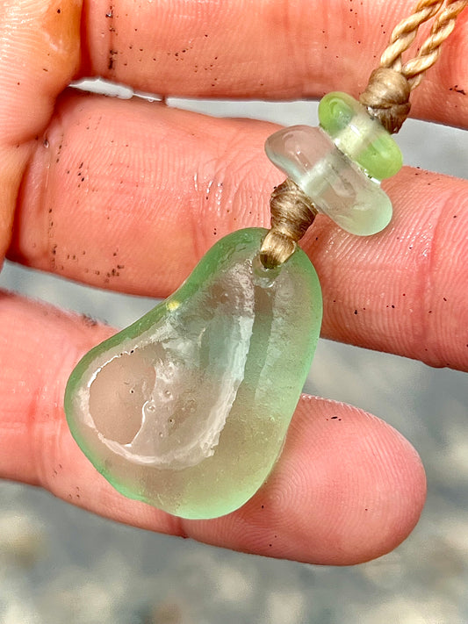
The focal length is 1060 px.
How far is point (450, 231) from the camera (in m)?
0.110
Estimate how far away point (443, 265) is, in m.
0.110
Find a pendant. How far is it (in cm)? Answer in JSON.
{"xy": [230, 339], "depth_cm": 10.9}
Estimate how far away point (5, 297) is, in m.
0.129
